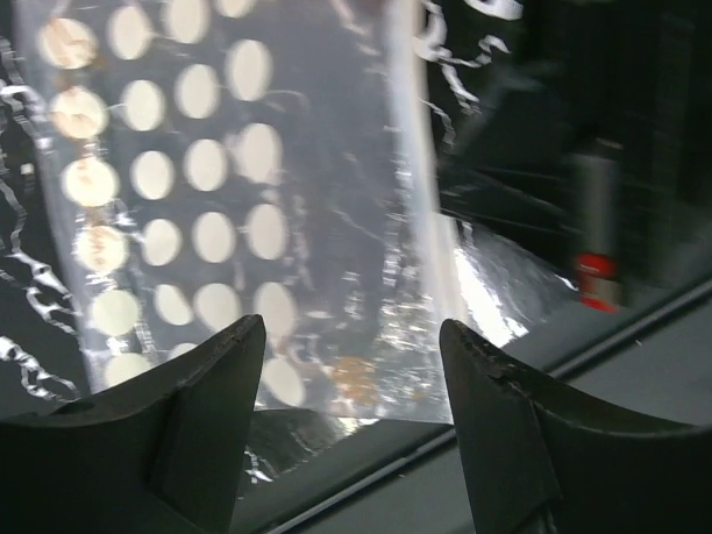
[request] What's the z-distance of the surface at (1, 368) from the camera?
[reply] Roughly 304 mm from the viewpoint.
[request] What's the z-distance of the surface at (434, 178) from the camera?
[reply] Roughly 182 mm from the viewpoint.
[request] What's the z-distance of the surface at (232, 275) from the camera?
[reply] Roughly 289 mm from the viewpoint.
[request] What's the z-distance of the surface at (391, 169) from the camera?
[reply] Roughly 277 mm from the viewpoint.
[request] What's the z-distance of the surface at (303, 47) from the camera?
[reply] Roughly 274 mm from the viewpoint.
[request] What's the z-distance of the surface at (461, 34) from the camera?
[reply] Roughly 268 mm from the viewpoint.
